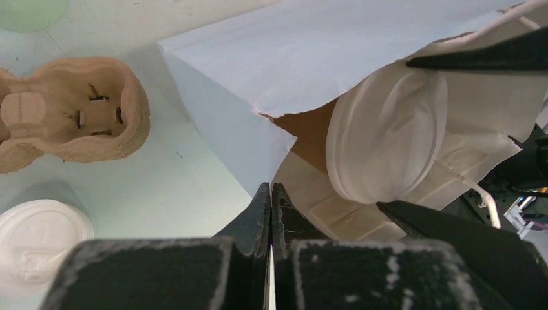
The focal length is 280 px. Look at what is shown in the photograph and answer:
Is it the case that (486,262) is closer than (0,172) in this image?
Yes

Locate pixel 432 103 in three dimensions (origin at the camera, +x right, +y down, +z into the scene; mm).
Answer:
(91, -31, 160)

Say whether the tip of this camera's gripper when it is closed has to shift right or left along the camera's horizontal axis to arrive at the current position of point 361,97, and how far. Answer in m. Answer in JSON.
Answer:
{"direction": "right", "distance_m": 0.043}

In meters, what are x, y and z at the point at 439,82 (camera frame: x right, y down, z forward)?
(0.094, -0.042, 0.158)

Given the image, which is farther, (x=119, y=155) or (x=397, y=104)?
(x=119, y=155)

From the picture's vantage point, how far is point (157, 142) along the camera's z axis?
361 mm

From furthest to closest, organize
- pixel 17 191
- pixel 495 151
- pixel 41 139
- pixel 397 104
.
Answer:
pixel 17 191 → pixel 41 139 → pixel 495 151 → pixel 397 104

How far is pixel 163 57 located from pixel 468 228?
0.40m

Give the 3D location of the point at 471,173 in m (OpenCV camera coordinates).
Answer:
(0.150, 0.013, 0.210)

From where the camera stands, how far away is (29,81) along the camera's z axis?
0.28 meters

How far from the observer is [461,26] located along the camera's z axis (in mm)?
122

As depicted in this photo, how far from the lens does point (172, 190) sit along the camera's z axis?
13.86 inches

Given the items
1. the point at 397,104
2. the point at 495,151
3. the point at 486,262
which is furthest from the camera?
the point at 495,151

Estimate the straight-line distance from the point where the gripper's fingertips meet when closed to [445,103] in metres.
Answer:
0.12

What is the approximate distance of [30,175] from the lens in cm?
32.8

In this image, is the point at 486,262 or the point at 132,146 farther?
the point at 132,146

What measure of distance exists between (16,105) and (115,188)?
127 mm

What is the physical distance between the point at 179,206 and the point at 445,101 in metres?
0.30

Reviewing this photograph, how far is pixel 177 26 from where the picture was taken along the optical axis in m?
0.40

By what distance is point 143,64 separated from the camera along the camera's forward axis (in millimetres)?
380

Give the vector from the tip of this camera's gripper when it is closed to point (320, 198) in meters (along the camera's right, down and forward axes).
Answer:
(0.037, 0.016, 0.069)

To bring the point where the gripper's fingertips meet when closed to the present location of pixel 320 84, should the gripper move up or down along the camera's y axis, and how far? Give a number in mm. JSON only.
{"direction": "up", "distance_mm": 47}

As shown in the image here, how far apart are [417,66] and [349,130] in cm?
4.7

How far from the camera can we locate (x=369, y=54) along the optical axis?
12.1cm

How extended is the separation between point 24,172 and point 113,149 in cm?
14.6

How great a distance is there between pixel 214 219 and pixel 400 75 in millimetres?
284

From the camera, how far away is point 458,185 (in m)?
0.20
